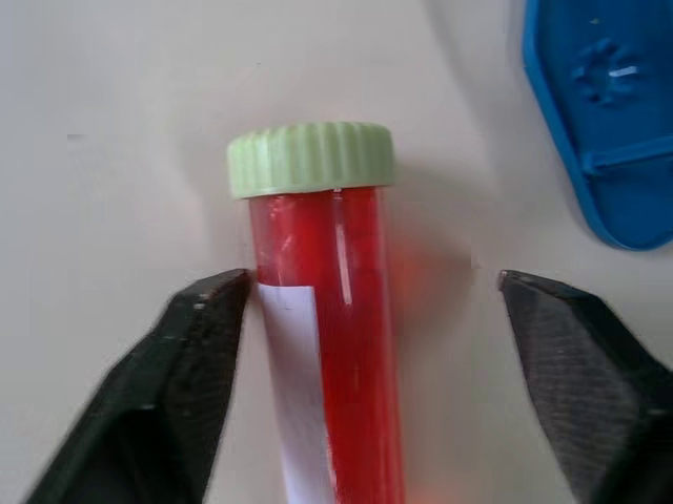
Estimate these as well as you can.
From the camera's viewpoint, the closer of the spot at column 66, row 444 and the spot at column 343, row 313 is the spot at column 66, row 444.
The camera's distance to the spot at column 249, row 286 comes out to 10.4 cm.
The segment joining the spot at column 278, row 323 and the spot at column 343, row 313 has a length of 1.4 cm.
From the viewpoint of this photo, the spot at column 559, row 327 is 7.5 cm away.
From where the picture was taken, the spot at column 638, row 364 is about 6.1 cm away.
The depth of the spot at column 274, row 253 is 8.6 cm.
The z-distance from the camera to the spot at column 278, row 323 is 8.8 cm.
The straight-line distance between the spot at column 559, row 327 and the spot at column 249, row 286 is 6.8 cm.
